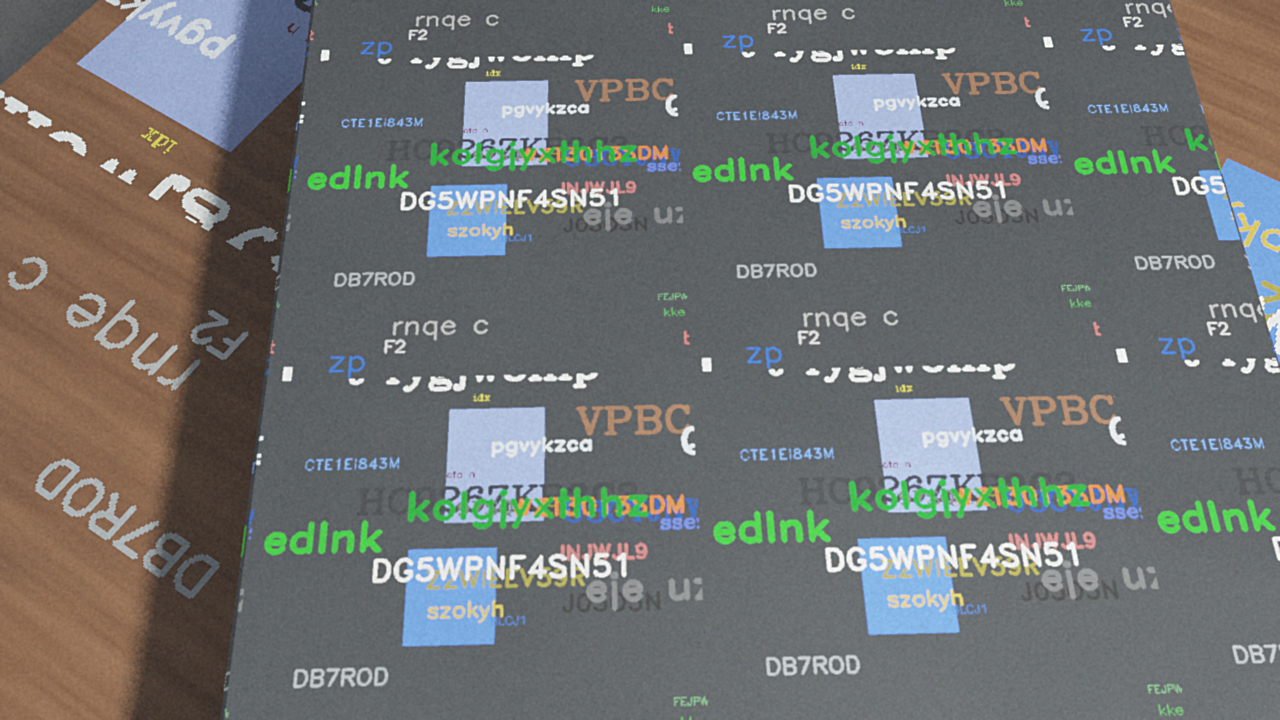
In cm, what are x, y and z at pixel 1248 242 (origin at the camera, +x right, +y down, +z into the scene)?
(13.6, -2.6, 29.7)

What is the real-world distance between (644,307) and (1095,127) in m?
0.088

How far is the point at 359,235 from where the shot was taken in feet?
0.726

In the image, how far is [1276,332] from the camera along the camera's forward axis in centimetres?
28.5

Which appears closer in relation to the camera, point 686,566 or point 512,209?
point 686,566

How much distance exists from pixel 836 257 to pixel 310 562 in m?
0.097

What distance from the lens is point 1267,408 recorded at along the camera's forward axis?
8.11 inches

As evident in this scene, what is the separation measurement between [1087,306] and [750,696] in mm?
86

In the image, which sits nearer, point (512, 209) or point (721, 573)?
point (721, 573)

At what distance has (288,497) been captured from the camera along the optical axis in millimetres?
198

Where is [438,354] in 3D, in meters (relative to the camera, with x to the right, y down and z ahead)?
(-0.032, -0.001, 0.210)

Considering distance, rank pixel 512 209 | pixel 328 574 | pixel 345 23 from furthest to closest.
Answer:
1. pixel 345 23
2. pixel 512 209
3. pixel 328 574

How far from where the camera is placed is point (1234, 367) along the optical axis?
20.9cm

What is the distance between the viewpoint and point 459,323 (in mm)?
213

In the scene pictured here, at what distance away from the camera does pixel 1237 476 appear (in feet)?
0.657

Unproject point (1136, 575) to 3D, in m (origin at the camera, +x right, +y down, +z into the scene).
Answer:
(0.072, 0.031, 0.192)

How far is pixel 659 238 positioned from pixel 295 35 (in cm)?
14.9

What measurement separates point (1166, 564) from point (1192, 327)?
0.042 meters

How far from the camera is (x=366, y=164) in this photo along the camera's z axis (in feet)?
0.750

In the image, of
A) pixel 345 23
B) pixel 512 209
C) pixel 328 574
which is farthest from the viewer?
pixel 345 23

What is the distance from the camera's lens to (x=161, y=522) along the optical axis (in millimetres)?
263

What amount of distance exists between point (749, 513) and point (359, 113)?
101mm
